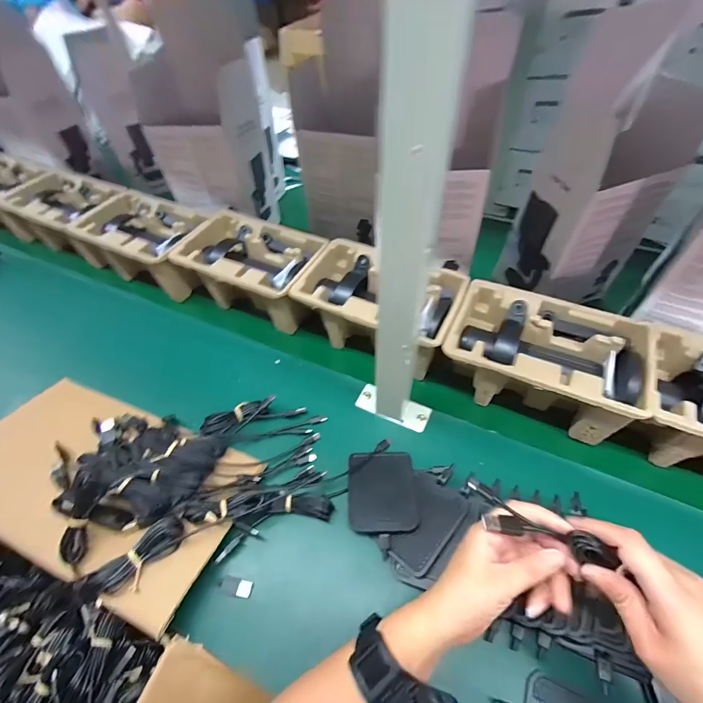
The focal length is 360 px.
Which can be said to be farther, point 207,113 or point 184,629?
point 207,113

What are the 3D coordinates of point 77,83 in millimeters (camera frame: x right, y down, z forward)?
(-603, -590, 798)

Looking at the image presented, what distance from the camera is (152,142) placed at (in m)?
0.630

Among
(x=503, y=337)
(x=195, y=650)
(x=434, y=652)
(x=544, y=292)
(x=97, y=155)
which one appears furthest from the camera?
(x=97, y=155)

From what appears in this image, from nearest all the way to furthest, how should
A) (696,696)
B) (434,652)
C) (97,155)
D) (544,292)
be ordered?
(696,696) < (434,652) < (544,292) < (97,155)

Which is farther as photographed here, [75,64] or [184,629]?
[75,64]

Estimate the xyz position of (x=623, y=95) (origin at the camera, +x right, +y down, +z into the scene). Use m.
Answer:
(0.364, -0.342, 0.486)

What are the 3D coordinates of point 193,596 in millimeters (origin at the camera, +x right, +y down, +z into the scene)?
(-157, 244, 361)

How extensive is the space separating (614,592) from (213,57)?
91.2 cm

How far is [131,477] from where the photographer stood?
39.8cm

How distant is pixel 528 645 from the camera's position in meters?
0.346

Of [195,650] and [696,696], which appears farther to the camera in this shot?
[195,650]

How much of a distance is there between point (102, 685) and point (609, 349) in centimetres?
68.0

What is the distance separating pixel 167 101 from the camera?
0.632 meters

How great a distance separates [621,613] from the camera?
259mm

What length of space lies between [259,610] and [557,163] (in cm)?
64.9

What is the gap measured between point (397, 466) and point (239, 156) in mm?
591

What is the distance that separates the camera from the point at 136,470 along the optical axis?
16.08 inches

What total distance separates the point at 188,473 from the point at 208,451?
0.117 ft

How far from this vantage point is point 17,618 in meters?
0.432

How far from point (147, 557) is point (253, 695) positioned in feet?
0.542

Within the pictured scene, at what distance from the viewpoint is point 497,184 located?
761 millimetres

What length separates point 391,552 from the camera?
1.286ft
